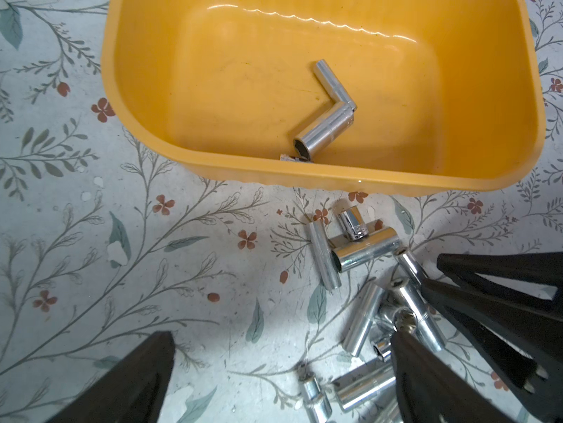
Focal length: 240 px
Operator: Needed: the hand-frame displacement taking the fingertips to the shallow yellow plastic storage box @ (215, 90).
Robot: left 56 mm, up 82 mm, forward 138 mm
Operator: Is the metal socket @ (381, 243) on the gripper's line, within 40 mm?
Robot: no
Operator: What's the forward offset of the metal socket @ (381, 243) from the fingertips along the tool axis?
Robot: around 79 mm
